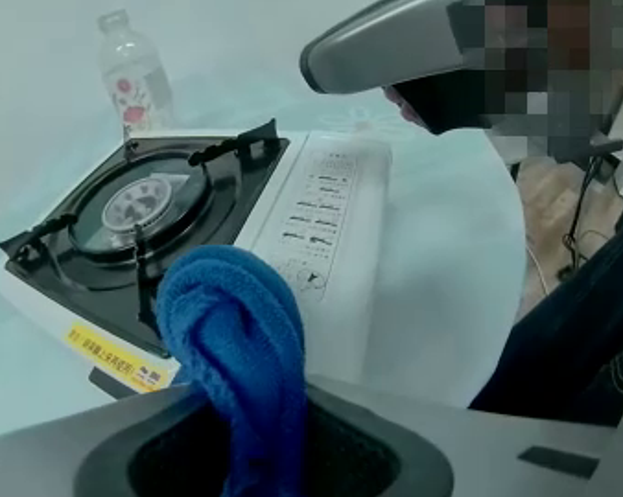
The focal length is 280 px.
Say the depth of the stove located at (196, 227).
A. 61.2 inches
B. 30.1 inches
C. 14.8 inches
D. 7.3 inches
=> D
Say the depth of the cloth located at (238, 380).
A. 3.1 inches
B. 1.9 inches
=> A
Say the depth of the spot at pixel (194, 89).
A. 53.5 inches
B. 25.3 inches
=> B
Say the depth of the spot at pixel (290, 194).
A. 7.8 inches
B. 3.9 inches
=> A
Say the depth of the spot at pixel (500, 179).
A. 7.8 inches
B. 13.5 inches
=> B
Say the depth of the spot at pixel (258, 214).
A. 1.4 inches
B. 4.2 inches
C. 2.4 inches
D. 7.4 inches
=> D
